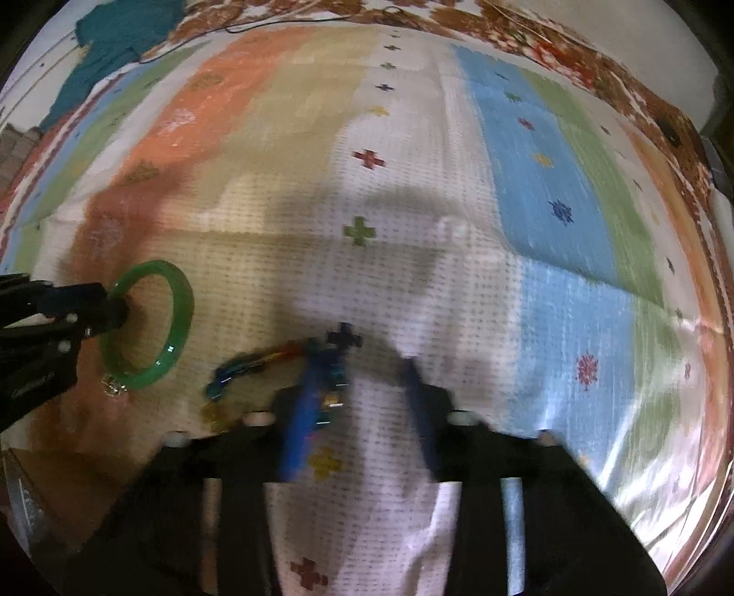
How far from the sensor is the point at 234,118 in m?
0.178

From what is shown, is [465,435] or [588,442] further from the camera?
[588,442]

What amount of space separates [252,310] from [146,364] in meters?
0.072

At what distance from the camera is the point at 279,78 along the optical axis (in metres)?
0.202

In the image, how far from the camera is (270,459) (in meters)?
0.065

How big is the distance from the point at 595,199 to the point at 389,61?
24.8cm

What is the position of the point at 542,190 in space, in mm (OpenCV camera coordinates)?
(130, -81, 168)

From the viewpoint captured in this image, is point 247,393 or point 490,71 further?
point 490,71

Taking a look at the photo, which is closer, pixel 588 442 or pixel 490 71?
pixel 588 442

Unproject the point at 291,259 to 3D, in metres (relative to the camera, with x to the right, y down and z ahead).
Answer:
(-0.036, -0.020, 0.135)

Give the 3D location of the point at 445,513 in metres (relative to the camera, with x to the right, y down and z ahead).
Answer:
(0.036, 0.097, 0.097)

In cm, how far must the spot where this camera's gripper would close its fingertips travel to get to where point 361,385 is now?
1.3

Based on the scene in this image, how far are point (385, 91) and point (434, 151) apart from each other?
0.090 m

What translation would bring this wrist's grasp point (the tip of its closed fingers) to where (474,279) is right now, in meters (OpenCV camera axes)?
(0.051, -0.046, 0.001)

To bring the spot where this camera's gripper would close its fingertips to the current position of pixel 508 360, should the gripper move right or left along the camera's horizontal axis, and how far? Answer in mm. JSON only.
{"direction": "right", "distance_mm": 67}

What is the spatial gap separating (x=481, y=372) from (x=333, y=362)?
0.067m

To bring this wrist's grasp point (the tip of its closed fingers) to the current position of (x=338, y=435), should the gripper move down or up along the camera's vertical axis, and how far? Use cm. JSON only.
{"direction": "down", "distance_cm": 2.0}

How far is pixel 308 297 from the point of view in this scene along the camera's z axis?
12.8cm

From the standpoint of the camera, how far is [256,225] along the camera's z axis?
141 mm

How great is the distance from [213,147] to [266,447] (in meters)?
0.202

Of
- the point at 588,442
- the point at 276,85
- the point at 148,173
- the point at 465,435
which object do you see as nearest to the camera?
the point at 465,435

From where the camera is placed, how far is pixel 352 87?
19.7 centimetres

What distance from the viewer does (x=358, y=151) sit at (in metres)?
0.162

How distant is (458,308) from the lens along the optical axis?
0.127 meters

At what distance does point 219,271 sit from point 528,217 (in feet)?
0.612

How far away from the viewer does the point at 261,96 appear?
19.0 centimetres

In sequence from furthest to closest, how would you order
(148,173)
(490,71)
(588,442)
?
(490,71)
(148,173)
(588,442)
